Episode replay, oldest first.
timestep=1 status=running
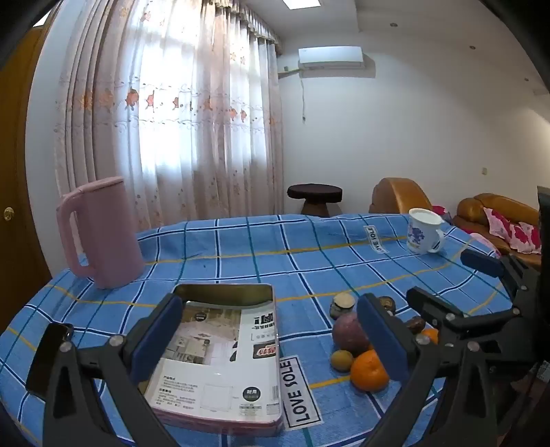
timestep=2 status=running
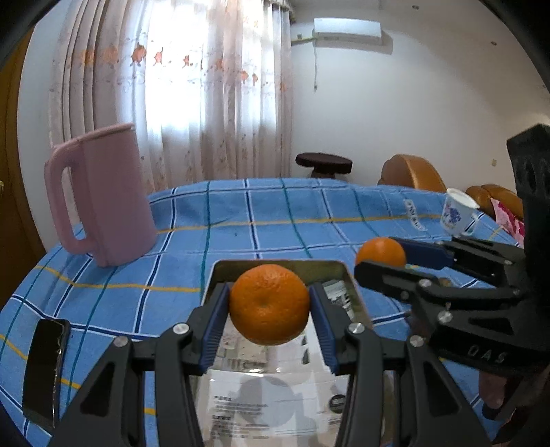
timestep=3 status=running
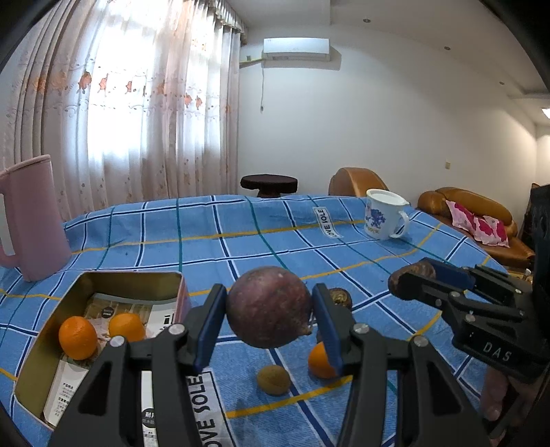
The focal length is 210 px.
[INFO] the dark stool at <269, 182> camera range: 205 centimetres
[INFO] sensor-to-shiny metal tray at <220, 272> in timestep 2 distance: 23 centimetres
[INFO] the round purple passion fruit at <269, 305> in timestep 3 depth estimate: 10 centimetres
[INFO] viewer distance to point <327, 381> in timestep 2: 15 centimetres
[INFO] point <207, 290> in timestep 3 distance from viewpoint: 26 centimetres
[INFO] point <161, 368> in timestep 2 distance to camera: 5 centimetres
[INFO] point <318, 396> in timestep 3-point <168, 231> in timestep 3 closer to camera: point <318, 396> in timestep 3
